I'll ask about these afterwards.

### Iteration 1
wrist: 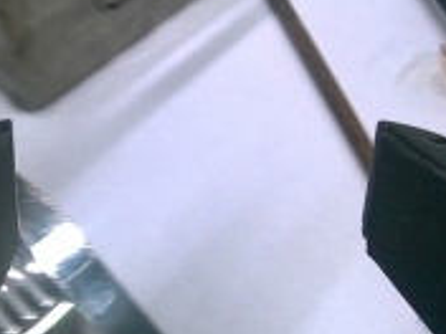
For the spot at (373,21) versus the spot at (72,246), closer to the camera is the spot at (72,246).
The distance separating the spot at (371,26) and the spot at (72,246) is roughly 173 millimetres.
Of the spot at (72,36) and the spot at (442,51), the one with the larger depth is the spot at (442,51).
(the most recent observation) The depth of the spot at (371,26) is 263 millimetres.

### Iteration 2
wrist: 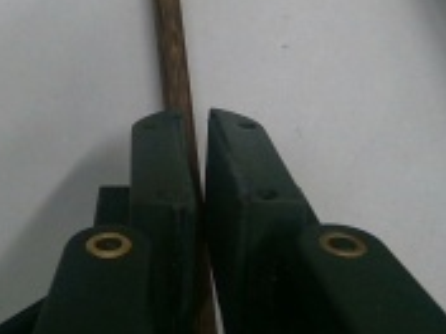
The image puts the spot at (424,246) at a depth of 122 millimetres.
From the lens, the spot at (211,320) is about 92 millimetres away.

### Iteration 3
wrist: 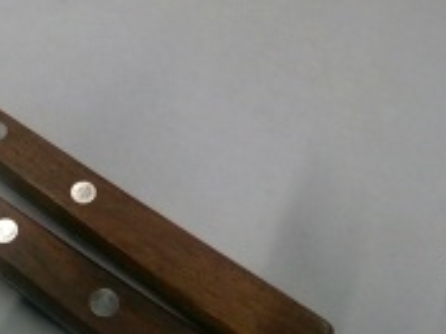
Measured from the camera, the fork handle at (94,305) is 111 millimetres away.
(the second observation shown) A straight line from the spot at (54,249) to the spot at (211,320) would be 34 millimetres long.
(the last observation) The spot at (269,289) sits 121 millimetres from the camera.
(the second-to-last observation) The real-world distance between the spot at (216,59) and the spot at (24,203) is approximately 54 millimetres.
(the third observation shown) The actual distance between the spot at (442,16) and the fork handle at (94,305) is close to 159 millimetres.
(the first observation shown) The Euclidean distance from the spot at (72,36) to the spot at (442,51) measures 169 millimetres.
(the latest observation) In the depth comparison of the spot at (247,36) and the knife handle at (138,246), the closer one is the knife handle at (138,246).
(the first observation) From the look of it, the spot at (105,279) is 170 millimetres from the camera.
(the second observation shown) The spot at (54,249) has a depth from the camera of 105 millimetres.
